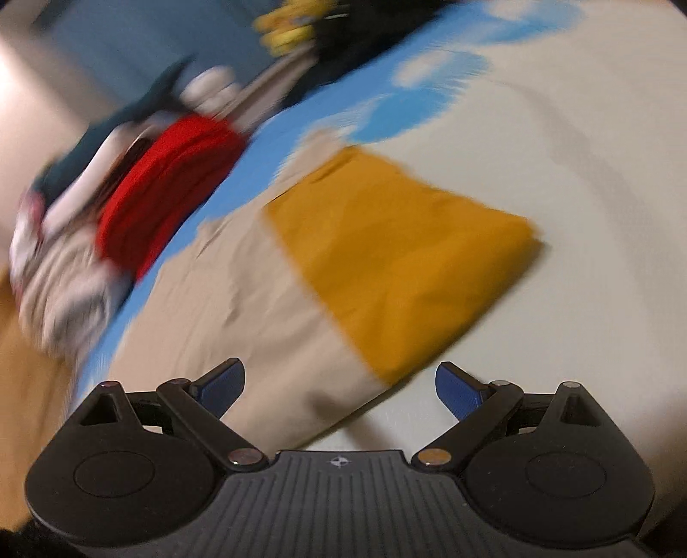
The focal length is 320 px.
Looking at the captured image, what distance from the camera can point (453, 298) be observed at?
18.0 centimetres

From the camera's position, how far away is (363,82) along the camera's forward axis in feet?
2.086

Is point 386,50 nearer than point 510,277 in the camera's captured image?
No

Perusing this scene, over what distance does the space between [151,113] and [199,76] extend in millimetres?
455

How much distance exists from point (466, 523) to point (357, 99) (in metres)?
0.681

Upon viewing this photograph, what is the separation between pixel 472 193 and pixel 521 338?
14.0cm

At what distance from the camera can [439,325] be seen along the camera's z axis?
181 millimetres

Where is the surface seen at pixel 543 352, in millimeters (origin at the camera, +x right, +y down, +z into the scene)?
(114, 36, 151)

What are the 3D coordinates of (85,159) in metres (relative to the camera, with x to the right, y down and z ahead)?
(-0.918, -0.465, 0.816)

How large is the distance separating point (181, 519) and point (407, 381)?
6.57 inches

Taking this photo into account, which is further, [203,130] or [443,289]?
[203,130]

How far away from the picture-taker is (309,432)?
0.643ft

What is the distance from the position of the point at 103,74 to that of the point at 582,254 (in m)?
2.476

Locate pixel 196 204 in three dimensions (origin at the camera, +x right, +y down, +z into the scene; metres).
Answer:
(-0.436, -0.254, 0.884)

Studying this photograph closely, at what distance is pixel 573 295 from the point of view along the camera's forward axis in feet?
0.506

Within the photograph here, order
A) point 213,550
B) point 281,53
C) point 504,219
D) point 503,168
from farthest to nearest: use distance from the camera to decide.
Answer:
point 281,53, point 503,168, point 504,219, point 213,550

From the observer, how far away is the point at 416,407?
0.175 metres

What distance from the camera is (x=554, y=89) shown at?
24.7 centimetres

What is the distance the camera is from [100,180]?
802 mm

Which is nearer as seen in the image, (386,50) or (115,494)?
(115,494)

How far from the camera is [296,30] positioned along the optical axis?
42.58 inches

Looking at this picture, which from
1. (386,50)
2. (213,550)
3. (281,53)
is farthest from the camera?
(281,53)

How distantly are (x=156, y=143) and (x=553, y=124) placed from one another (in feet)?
3.388
